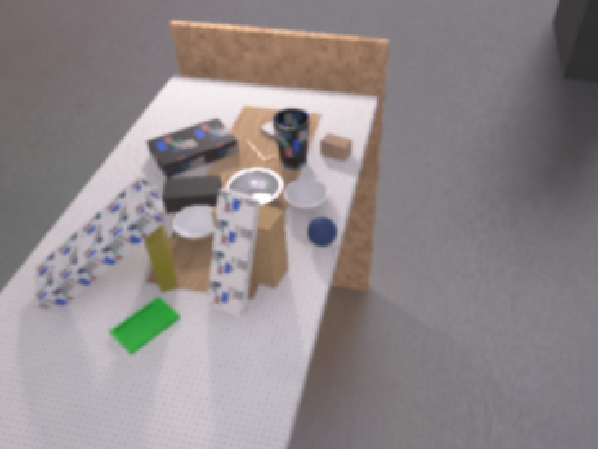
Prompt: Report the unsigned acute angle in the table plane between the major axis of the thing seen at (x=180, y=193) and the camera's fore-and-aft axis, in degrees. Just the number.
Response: 89

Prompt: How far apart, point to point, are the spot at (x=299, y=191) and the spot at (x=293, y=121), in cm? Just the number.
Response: 16.8

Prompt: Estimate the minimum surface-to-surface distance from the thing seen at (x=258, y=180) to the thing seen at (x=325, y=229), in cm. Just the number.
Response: 10.1

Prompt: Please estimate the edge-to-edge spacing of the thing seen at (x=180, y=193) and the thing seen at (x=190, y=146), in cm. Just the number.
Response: 5.2

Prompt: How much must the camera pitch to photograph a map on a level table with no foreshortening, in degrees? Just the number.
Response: 46

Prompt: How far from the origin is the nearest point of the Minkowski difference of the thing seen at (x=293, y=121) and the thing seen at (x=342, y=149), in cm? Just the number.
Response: 3.2

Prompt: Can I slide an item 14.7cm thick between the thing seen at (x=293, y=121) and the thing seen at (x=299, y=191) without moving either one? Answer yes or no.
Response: No.

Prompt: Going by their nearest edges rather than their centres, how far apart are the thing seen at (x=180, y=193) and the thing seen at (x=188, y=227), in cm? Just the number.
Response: 1.5

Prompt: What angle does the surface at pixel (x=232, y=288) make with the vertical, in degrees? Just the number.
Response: 25

